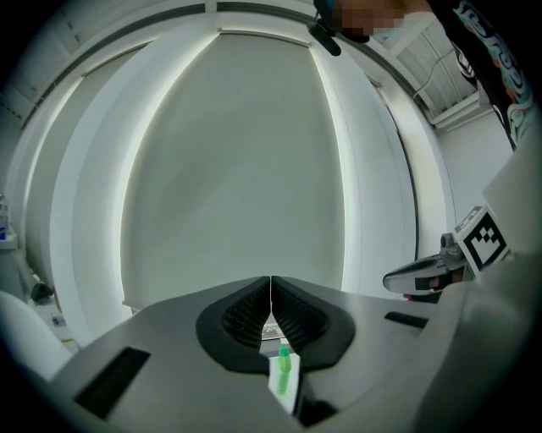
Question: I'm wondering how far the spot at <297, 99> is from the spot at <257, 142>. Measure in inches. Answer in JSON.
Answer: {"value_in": 12.1}

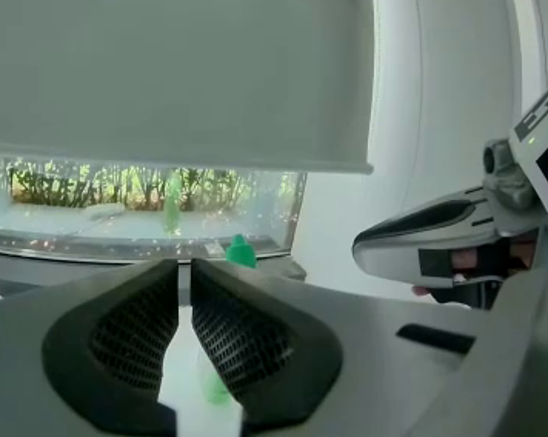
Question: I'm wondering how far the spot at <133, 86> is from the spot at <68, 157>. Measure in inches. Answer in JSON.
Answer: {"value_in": 4.0}

